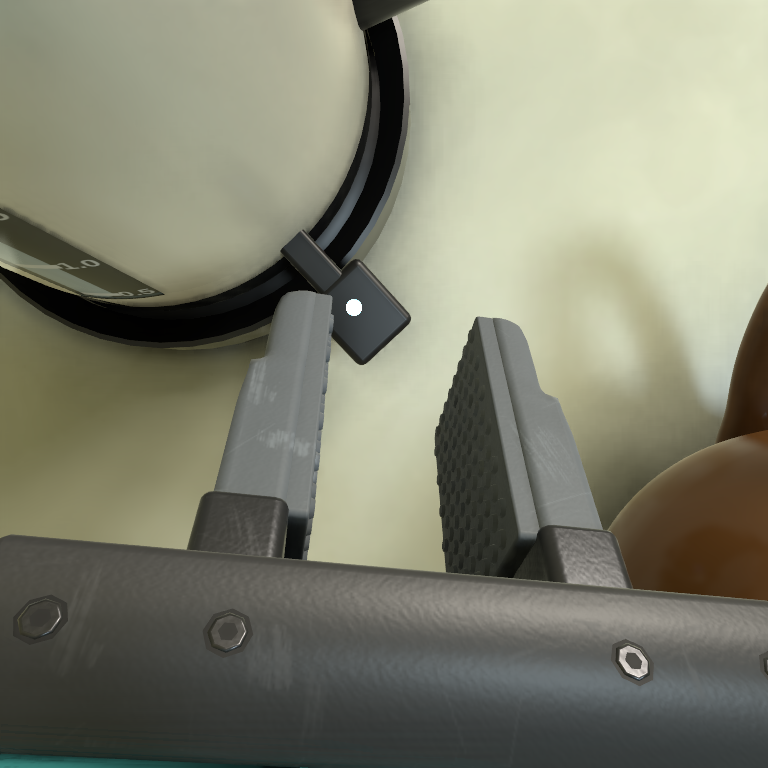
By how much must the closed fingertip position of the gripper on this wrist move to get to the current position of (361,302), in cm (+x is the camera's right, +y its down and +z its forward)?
(-0.9, -2.6, 7.3)

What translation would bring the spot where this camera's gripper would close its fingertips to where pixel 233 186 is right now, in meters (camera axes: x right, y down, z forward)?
(-0.039, -0.047, 0.018)

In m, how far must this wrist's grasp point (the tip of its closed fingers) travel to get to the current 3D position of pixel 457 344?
0.11

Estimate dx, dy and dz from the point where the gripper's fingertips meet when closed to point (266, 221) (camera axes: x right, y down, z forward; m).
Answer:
(-0.036, -0.046, 0.044)

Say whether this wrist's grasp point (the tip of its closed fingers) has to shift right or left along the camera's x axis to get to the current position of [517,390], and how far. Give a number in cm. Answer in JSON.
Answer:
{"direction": "right", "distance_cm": 2.2}

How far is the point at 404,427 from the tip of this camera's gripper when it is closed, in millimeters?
107

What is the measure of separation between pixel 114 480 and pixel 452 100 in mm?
206

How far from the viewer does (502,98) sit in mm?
231

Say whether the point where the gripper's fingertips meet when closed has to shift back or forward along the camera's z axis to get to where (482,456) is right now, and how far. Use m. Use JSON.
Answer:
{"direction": "back", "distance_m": 0.030}

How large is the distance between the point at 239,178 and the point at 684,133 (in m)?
0.18

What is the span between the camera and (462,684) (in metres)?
0.06

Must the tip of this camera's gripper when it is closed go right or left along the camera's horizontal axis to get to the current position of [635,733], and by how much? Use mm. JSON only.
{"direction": "right", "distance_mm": 24}

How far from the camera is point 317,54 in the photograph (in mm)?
149

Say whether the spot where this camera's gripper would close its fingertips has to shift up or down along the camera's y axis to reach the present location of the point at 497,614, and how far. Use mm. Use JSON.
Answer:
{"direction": "down", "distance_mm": 28}

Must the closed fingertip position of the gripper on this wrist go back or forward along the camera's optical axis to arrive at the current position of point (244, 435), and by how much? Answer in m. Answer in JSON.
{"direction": "back", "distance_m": 0.045}

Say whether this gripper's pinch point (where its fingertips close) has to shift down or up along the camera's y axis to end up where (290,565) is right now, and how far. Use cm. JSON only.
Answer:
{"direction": "down", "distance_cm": 2.3}

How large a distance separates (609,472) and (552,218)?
0.10 metres

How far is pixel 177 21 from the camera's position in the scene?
101 millimetres

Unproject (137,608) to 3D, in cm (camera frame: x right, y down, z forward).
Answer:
(-2.5, 2.3, 5.9)

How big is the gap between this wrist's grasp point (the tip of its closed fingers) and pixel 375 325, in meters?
0.08
